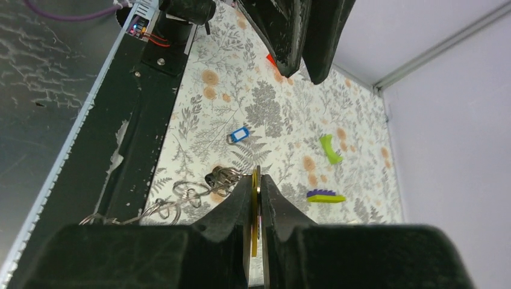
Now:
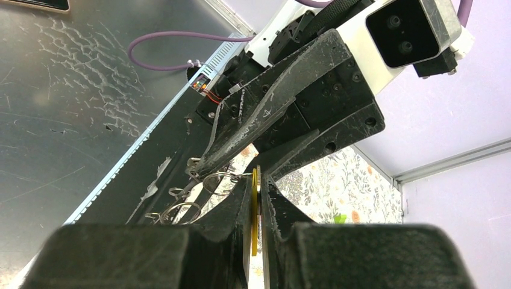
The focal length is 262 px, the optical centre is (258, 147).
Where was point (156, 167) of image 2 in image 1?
[114, 135]
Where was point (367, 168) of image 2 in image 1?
[345, 82]
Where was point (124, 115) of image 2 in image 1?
[54, 85]
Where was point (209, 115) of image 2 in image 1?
[158, 63]
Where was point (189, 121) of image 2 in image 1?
[137, 75]
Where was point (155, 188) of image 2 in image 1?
[120, 157]
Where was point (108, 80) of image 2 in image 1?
[16, 46]
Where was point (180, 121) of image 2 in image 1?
[126, 77]
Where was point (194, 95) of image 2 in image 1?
[134, 43]
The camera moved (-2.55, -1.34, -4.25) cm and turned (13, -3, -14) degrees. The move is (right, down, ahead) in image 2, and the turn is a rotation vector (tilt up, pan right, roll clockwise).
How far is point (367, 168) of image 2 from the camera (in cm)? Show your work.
In image 1: (345, 82)
Lens distortion: small
Without the rotation = (345, 82) rotated by (-13, 3, 14) degrees = (364, 166)
Parallax in x = 364 - 367 = -3 px, too small to triangulate
Depth ≈ 90.8 cm
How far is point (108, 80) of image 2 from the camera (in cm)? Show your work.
In image 1: (16, 46)
Lens distortion: small
Without the rotation = (16, 46) rotated by (-13, 3, 14) degrees = (78, 65)
Parallax in x = 78 - 108 = -30 px
Pixels from centre = 78 - 258 = -180 px
Depth = (focal length * move right - pixels from centre * move ahead) / parallax = (262 * (-2.55) - (-180) * (-4.25)) / (-30) = (-668.1 - 765) / (-30) = -1433.1 / (-30) = 47.8 cm
